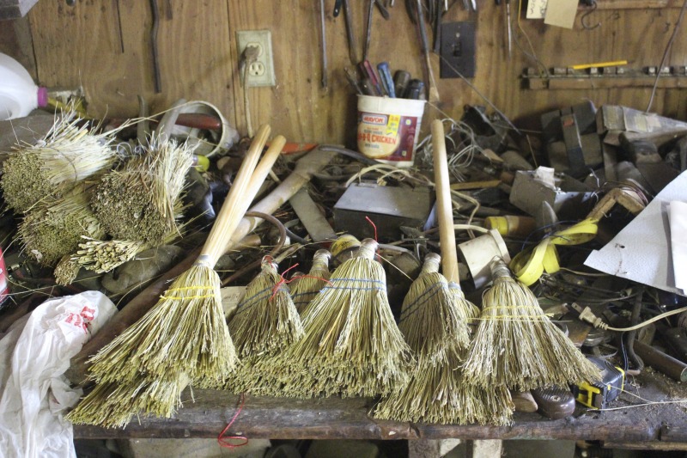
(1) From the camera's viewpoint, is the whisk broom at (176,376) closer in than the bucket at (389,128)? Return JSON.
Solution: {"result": true}
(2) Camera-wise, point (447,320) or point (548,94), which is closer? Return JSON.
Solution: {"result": "point (447,320)"}
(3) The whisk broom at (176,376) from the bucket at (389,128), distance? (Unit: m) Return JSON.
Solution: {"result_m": 0.79}
